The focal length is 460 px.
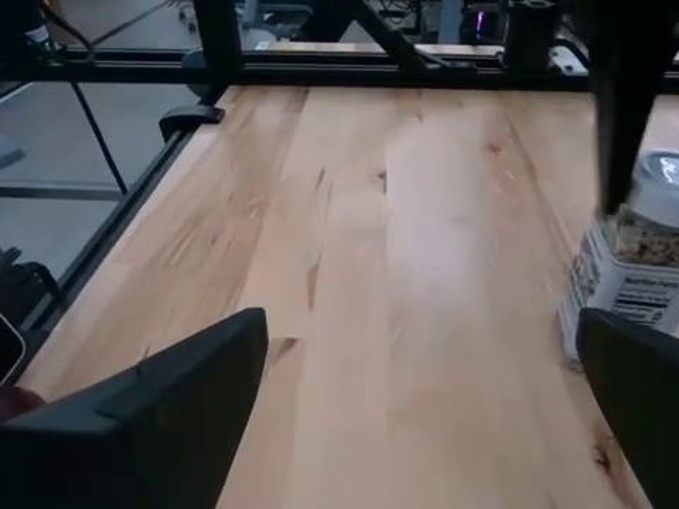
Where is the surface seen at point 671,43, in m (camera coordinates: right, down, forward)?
(0.105, -0.067, 0.134)

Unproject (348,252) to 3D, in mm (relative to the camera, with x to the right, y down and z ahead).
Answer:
(7, -2, 307)

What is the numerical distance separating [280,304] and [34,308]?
14.0 centimetres

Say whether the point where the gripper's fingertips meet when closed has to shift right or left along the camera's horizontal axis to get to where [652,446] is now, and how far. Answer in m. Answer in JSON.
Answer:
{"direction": "right", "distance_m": 0.036}

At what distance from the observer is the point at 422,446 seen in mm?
202

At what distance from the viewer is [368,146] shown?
1.387 feet

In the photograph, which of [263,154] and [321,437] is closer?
[321,437]

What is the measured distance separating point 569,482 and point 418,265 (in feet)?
0.491

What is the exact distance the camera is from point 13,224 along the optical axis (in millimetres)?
1588

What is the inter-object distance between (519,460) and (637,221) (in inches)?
4.46

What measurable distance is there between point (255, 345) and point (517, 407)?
0.536ft

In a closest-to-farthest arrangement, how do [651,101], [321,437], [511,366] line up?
[651,101], [321,437], [511,366]

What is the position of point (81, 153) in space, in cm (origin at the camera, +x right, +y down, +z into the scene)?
(-103.0, -40.8, 193.7)

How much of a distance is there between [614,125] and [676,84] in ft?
1.602

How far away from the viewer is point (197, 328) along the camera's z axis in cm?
26.2

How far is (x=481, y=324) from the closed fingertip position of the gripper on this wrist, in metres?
0.159

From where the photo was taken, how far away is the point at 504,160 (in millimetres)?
397

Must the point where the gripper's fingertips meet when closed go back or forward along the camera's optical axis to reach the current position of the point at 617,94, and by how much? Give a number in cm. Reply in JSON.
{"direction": "forward", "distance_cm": 4.5}

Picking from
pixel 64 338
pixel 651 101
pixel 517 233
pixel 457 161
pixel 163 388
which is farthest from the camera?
pixel 457 161

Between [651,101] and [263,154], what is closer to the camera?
[651,101]

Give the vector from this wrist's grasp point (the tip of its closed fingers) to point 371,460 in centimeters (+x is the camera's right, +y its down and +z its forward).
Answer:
(-0.7, 7.2, 9.2)

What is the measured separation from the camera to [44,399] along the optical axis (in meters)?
0.231

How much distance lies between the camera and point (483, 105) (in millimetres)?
493

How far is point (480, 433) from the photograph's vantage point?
8.07 inches

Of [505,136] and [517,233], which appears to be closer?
[517,233]

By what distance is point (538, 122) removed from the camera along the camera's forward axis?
0.455 metres

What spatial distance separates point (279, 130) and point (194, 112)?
88 mm
